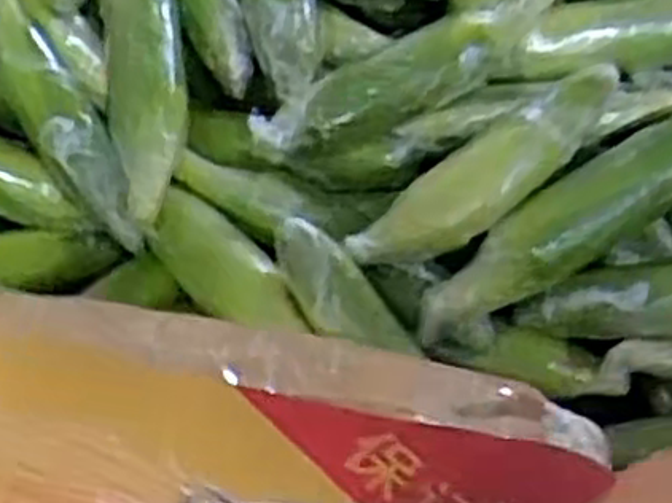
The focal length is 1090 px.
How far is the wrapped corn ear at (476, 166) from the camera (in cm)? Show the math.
Opposite edges: (357, 262), (618, 74)
Real size: about 21.4 cm
Apparent size = sqrt((618 - 357)^2 + (262 - 74)^2) = 322 px
Distance = focal length * real size / apparent size = 1090 * 21.4 / 322 = 72.4 cm
